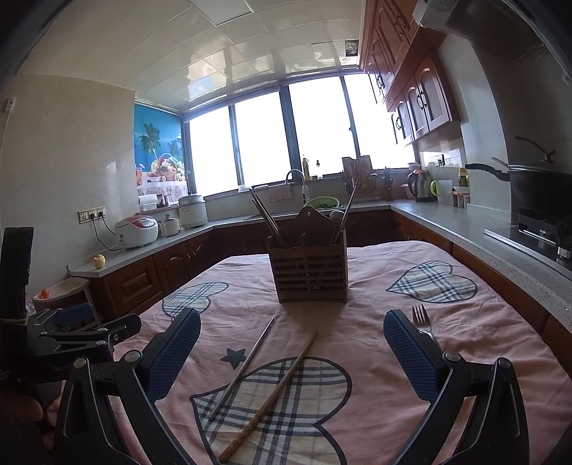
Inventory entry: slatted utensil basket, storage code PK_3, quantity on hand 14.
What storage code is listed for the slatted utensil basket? The storage code listed is PK_3.
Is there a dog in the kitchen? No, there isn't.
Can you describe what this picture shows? A gripper reaches over a pink cloth with two sticks, a fork and a slatted basket on it, in a kitchen with wooden cabinets, grey counters and wide windows.
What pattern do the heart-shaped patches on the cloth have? The heart-shaped patches have a plaid pattern of crossing dark and light lines.
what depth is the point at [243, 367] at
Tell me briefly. I'd estimate 24.8 centimetres.
